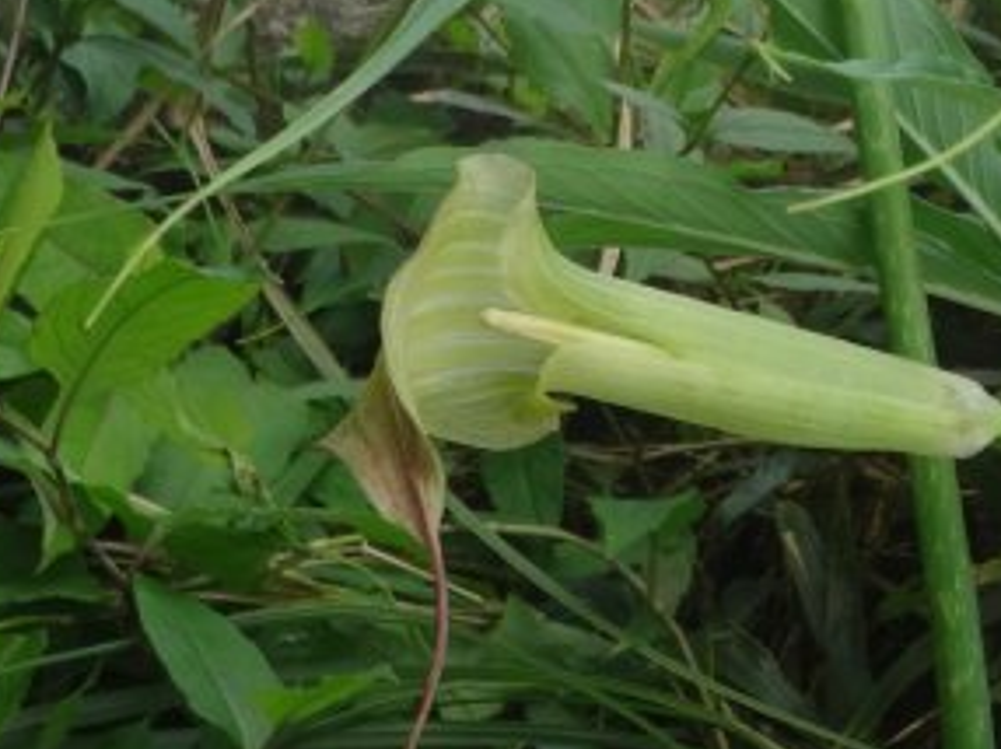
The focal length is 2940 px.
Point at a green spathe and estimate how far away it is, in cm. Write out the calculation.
Position in the image: (631, 344)
Edge pixels: (390, 288), (999, 432)
Span in pixels = √((999 − 390)² + (432 − 288)²) = 626 px
True span ≈ 12.1 cm
Distance from the camera = focal length × true span ÷ span in pixels = 2940 × 12.1 ÷ 626 = 56.8 cm
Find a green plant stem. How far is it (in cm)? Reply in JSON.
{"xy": [957, 691], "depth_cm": 64.5}
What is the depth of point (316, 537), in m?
0.83
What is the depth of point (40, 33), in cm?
100.7
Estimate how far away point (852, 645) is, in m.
0.92
